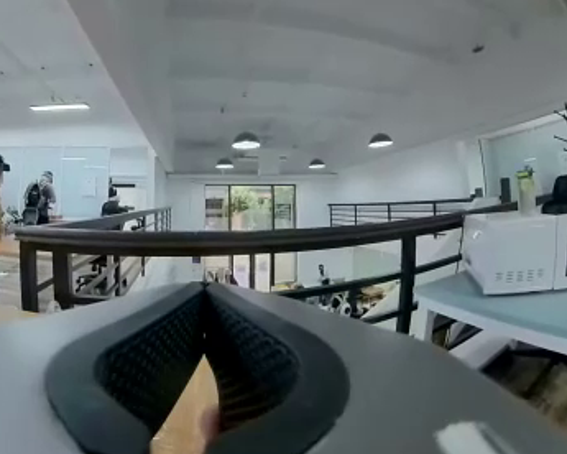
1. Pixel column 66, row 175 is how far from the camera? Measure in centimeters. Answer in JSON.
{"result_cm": 390.8}
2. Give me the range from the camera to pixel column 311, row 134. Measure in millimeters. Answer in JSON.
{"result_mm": 7821}
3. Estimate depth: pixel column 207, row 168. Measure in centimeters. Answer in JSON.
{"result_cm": 672.6}
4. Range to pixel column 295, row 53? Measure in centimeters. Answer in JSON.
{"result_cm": 365.8}
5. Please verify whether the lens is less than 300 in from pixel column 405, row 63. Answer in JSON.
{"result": true}
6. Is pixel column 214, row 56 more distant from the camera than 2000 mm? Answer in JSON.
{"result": true}
